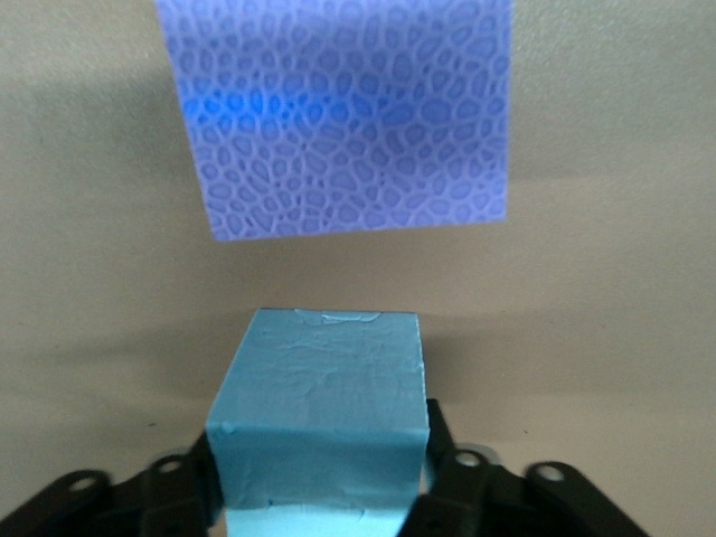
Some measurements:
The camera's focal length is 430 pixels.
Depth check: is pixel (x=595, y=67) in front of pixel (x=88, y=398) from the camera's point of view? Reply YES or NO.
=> YES.
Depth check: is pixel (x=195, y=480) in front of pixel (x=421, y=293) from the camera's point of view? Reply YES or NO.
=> YES.
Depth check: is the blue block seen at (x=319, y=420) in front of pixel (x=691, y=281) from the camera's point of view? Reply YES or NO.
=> YES.
